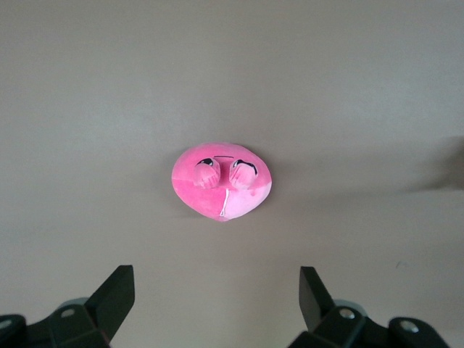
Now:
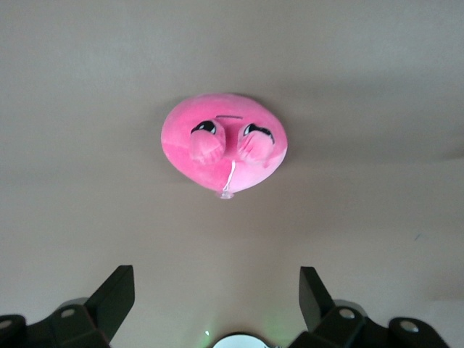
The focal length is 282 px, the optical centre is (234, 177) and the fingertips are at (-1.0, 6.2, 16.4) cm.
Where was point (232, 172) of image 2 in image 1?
[226, 198]
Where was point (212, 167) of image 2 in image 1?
[210, 194]
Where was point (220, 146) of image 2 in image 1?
[216, 174]
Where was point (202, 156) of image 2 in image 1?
[202, 181]
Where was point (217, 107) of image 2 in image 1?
[214, 150]
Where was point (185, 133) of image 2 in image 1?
[190, 169]
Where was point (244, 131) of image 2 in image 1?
[234, 164]
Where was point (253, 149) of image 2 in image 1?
[240, 176]
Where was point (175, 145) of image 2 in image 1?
[183, 180]
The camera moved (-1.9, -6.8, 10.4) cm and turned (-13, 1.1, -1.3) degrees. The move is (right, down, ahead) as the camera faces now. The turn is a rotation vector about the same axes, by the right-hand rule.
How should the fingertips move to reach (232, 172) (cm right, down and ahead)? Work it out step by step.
Match in image 1: (226, 198)
Lens distortion: small
Without the rotation = (226, 198) rotated by (13, -1.1, 1.3) degrees = (221, 133)
Disparity in y = 133 - 172 = -39 px
Pixels from centre = 133 - 177 = -44 px
Depth = (focal length * move down - pixels from centre * move ahead) / disparity = (282 * (-6.8) - (-44) * 10.4) / (-39) = (-1917.6 - (-457.6)) / (-39) = -1460 / (-39) = 37.4 cm
Right of the camera = (x - centre x) * depth / focal length = (232 - 234) * 37.4 / 282 = -0.3 cm
Down from the camera = (y - centre y) * depth / focal length = (172 - 177) * 37.4 / 282 = -0.7 cm
Offset = (right, down, depth) - fingertips = (-0.3, -0.7, 37.4) - (-1.0, 6.2, 16.4) = (0.7, -6.9, 21.0) cm
Between the fingers? no
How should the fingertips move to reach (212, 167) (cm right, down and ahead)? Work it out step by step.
Match in image 1: (210, 194)
Lens distortion: small
Without the rotation = (210, 194) rotated by (13, -1.1, 1.3) degrees = (205, 129)
Disparity in y = 129 - 167 = -38 px
Pixels from centre = 129 - 177 = -48 px
Depth = (focal length * move down - pixels from centre * move ahead) / disparity = (282 * (-6.8) - (-48) * 10.4) / (-38) = (-1917.6 - (-499.2)) / (-38) = -1418.4 / (-38) = 37.3 cm
Right of the camera = (x - centre x) * depth / focal length = (212 - 234) * 37.3 / 282 = -2.9 cm
Down from the camera = (y - centre y) * depth / focal length = (167 - 177) * 37.3 / 282 = -1.3 cm
Offset = (right, down, depth) - fingertips = (-2.9, -1.3, 37.3) - (-1.0, 6.2, 16.4) = (-1.9, -7.5, 20.9) cm
Between the fingers? no
